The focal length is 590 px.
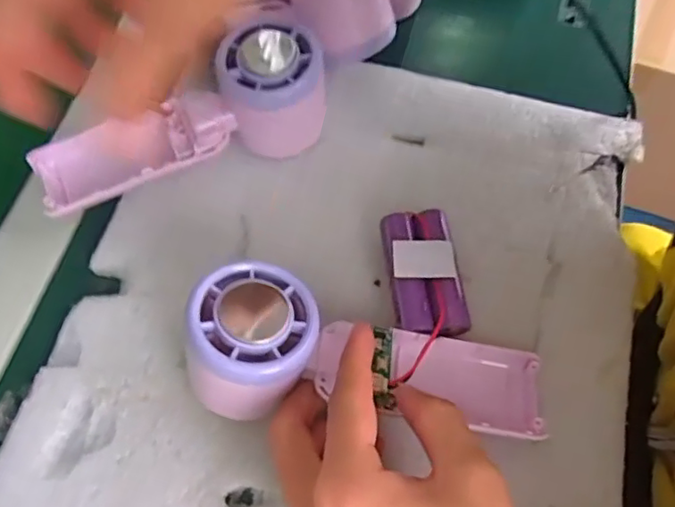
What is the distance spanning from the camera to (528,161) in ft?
1.150

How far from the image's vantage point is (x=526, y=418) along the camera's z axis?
27.6cm

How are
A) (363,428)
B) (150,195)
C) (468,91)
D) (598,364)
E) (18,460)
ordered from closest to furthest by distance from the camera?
(363,428)
(18,460)
(598,364)
(150,195)
(468,91)

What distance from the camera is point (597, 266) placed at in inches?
12.47

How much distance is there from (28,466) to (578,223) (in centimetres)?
30.6

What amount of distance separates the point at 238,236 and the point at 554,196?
180 millimetres

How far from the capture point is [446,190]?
338 millimetres

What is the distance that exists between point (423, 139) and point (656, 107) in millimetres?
789

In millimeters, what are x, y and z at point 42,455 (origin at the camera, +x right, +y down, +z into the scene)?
(-138, 94, 264)

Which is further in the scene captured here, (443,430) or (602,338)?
(602,338)

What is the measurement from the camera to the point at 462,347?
0.938 ft

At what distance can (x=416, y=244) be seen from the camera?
299 mm

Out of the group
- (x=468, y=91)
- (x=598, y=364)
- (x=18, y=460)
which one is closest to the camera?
(x=18, y=460)

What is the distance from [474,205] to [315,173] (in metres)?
0.091

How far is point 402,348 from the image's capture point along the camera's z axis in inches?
11.19

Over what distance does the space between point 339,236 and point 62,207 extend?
0.148 meters

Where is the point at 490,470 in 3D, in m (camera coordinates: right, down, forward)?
(0.055, 0.078, 0.209)

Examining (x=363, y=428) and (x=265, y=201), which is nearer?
(x=363, y=428)

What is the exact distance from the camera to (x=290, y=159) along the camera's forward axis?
0.340 metres

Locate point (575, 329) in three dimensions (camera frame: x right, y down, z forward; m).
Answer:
(0.121, 0.039, 0.301)

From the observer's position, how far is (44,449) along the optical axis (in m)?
0.266

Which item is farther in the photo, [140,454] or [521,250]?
[521,250]

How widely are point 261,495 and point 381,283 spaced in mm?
123
